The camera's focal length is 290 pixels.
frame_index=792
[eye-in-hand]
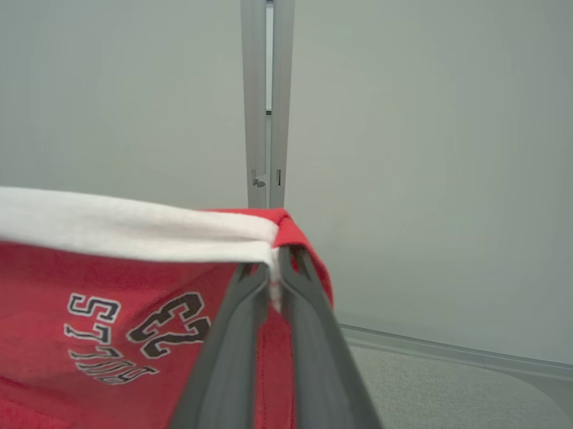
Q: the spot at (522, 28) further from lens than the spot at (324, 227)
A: no
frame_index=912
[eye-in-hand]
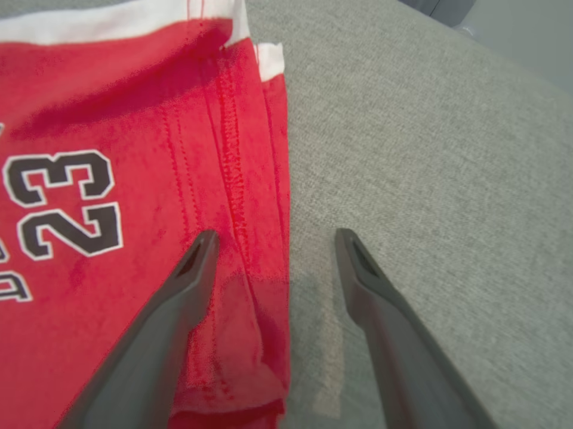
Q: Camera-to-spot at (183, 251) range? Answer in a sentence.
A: That's 10.8 cm.
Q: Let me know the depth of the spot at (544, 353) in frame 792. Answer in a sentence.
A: That's 64.8 cm.
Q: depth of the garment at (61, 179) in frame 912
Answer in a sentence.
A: The depth is 10.5 cm.
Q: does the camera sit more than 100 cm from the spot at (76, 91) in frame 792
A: no
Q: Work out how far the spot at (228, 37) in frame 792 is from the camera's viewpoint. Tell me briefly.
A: 45.1 cm, roughly.
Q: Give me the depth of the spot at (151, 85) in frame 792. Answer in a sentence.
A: I'd say 50.3 cm.
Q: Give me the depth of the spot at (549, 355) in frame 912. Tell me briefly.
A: Roughly 13.0 cm from the viewpoint.
